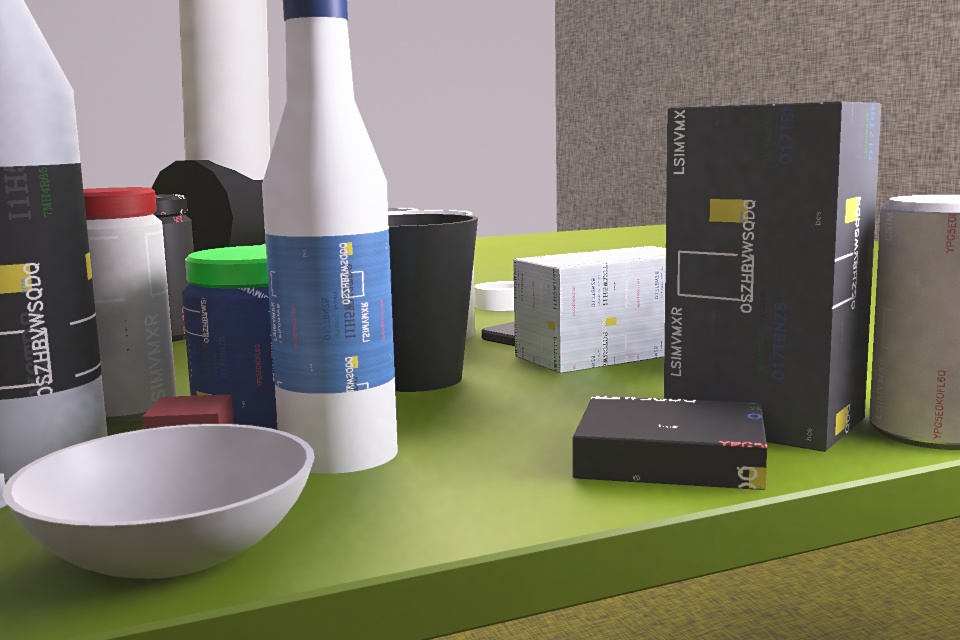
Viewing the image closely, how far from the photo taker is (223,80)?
2.816 feet

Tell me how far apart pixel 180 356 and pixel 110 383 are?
18.1cm

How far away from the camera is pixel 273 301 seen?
1.545 feet

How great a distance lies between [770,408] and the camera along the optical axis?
0.50 meters

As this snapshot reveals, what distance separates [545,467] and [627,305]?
22.5 cm

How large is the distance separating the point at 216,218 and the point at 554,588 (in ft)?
1.87

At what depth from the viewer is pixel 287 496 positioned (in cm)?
36.3

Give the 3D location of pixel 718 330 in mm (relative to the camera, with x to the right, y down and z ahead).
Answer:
(124, 5, 509)

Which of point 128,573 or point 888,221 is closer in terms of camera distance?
point 128,573

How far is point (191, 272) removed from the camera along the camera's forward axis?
523mm

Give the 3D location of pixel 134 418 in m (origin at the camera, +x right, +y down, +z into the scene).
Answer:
(-0.200, 0.057, 0.566)

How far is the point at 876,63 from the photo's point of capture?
150.17 inches

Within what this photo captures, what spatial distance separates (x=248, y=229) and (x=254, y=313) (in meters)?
0.38

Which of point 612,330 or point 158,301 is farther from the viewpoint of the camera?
point 612,330

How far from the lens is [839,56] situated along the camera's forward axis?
13.015 ft

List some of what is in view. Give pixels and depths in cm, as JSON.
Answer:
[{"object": "bowl", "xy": [159, 490], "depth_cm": 42.4}, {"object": "box", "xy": [590, 308], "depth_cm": 65.8}]

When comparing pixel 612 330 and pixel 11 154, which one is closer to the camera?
pixel 11 154

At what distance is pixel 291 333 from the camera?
46.4 centimetres
